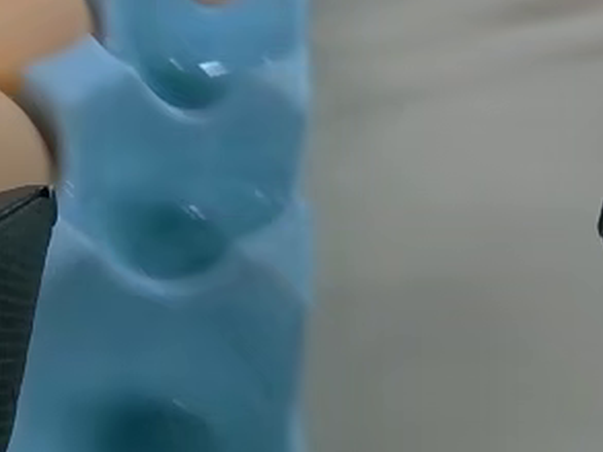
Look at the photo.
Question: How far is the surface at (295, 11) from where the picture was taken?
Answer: In this image, the depth of the surface at (295, 11) is roughly 20.3 centimeters.

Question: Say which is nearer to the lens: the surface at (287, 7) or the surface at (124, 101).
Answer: Comparing how far the surface at (287, 7) and the surface at (124, 101) are from the camera, the nearer is the surface at (124, 101).

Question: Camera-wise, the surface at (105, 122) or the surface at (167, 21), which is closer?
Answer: Weighing the surface at (105, 122) against the surface at (167, 21) for camera distance, the nearer is the surface at (105, 122).

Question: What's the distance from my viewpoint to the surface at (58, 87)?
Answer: The surface at (58, 87) is at a depth of 16.3 centimeters.

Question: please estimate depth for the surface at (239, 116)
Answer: Along the camera's viewing axis, the surface at (239, 116) is 17.3 centimeters out.

